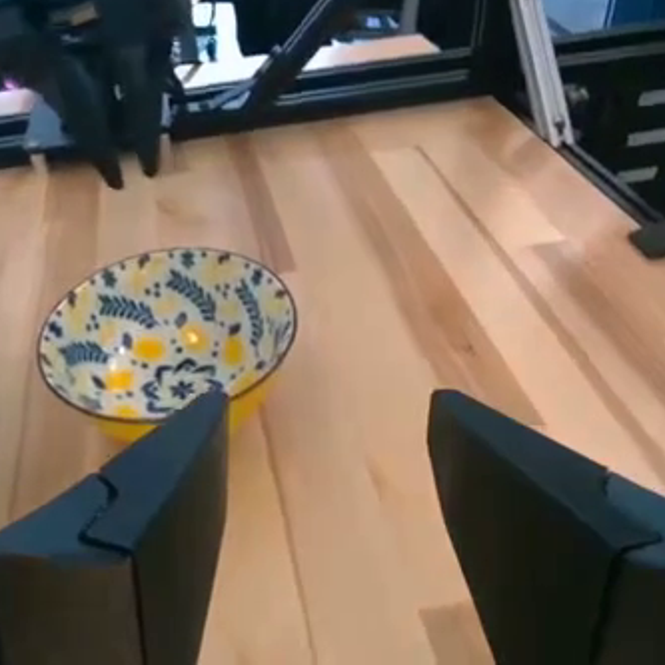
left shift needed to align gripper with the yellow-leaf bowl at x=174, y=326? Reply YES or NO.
YES
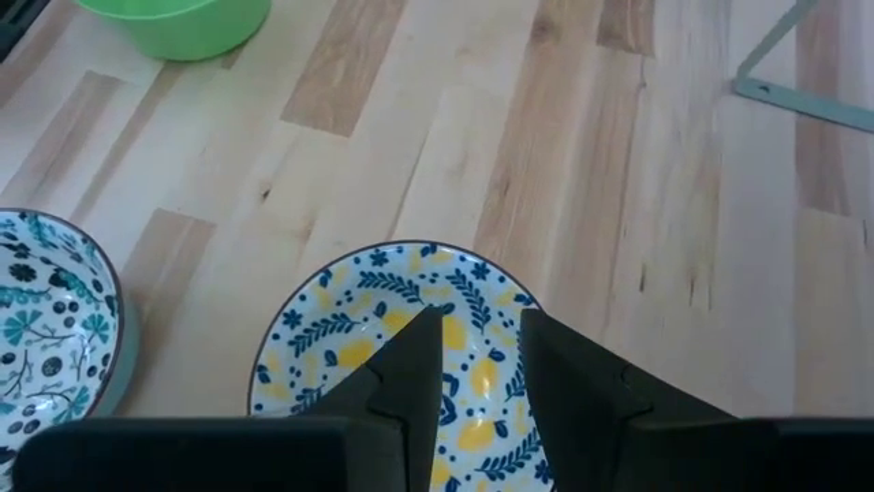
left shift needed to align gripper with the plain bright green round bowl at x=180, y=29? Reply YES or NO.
YES
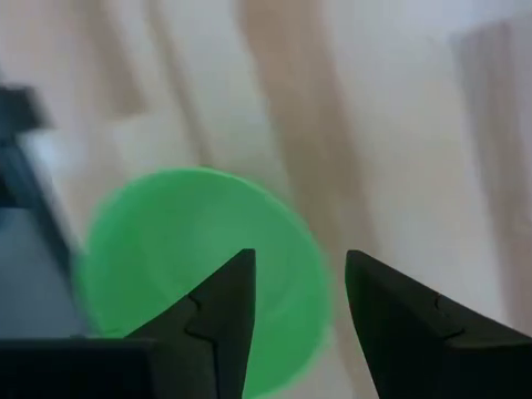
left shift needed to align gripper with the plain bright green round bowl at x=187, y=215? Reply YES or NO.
YES
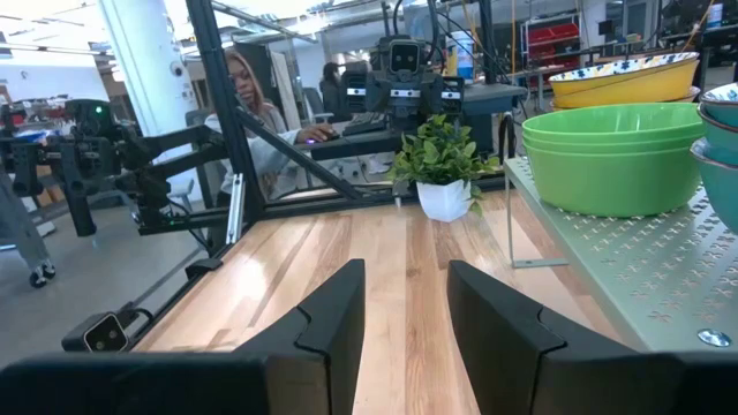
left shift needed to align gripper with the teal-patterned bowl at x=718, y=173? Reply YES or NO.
NO
